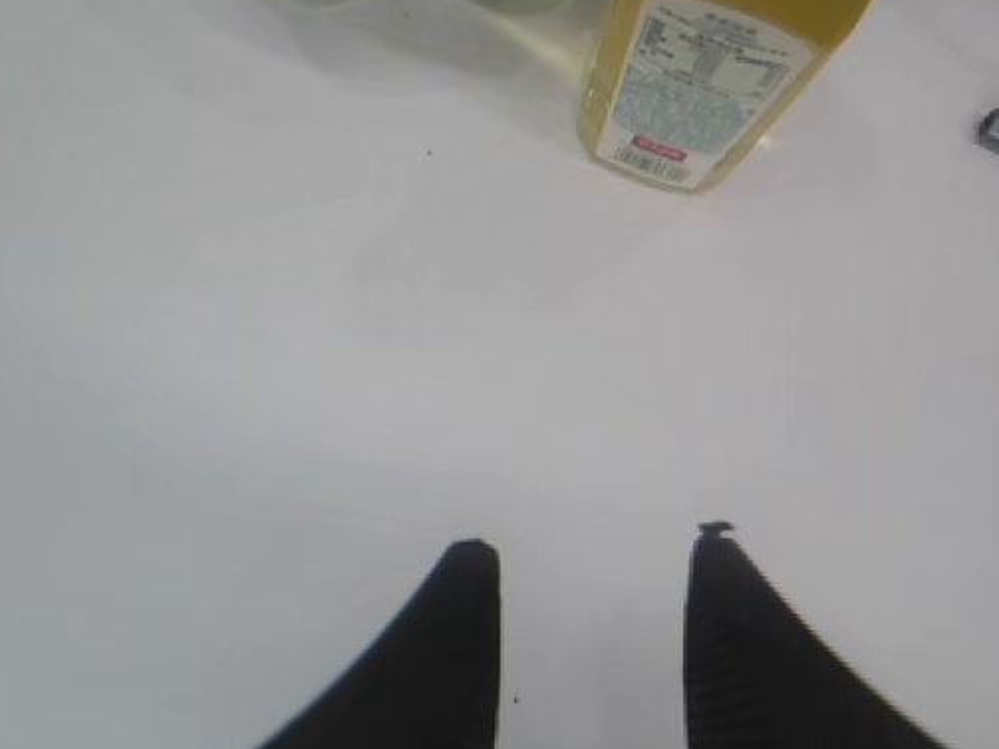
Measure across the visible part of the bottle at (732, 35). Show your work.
Real size: about 5.6 cm
Opposite edges: (609, 2), (824, 60)
Apparent size = sqrt((824 - 609)^2 + (60 - 2)^2) = 223 px
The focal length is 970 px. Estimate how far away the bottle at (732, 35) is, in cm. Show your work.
Distance = focal length * real size / apparent size = 970 * 5.6 / 223 = 24.4 cm
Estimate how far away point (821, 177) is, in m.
0.355
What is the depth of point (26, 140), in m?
0.321
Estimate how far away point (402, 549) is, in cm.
32.0
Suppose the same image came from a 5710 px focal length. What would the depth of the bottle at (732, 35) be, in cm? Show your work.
Distance = focal length * real size / apparent size = 5710 * 5.6 / 223 = 143.4 cm
